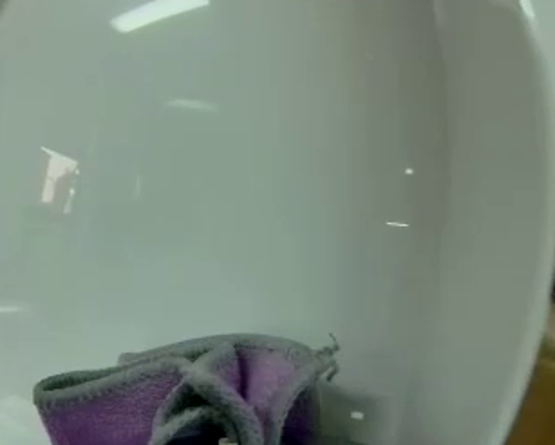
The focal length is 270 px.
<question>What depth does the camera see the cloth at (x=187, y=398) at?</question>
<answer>Depth: 3.1in.</answer>
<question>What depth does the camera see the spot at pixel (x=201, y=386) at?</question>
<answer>Depth: 3.0in.</answer>
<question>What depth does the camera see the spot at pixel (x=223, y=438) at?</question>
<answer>Depth: 2.8in.</answer>
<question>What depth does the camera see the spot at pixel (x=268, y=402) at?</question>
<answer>Depth: 3.1in.</answer>
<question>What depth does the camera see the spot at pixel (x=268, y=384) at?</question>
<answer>Depth: 3.4in.</answer>
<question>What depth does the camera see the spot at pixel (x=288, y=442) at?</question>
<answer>Depth: 2.9in.</answer>
